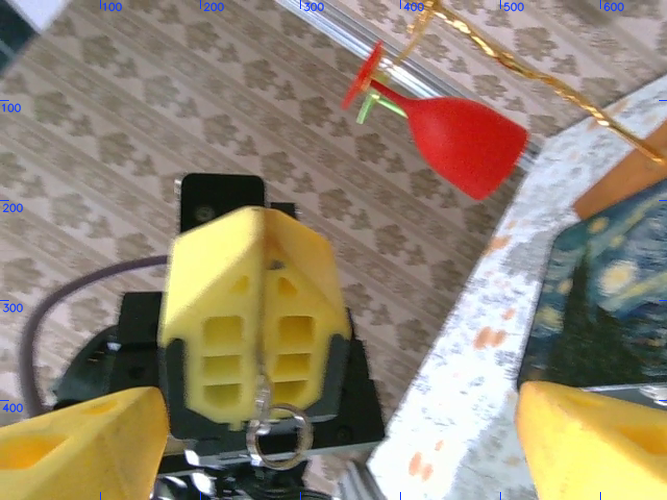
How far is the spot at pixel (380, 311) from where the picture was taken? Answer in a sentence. The estimated depth of the spot at pixel (380, 311) from the camera is 80.8 cm.
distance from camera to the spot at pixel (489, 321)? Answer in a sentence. Looking through the camera, the spot at pixel (489, 321) is about 60.7 cm away.
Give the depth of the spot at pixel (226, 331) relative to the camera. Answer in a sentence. The distance between the lens and the spot at pixel (226, 331) is 10.6 cm.
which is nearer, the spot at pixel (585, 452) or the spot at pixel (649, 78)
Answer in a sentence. Between the spot at pixel (585, 452) and the spot at pixel (649, 78), the one closer to the camera is the spot at pixel (585, 452).
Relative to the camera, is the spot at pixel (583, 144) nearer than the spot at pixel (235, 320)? nope
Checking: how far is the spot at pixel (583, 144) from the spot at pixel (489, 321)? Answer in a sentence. The direct distance between the spot at pixel (583, 144) and the spot at pixel (489, 321) works out to 33.6 cm.
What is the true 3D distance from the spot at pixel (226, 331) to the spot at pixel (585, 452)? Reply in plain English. Straight-line distance, the spot at pixel (226, 331) to the spot at pixel (585, 452): 8.1 cm.
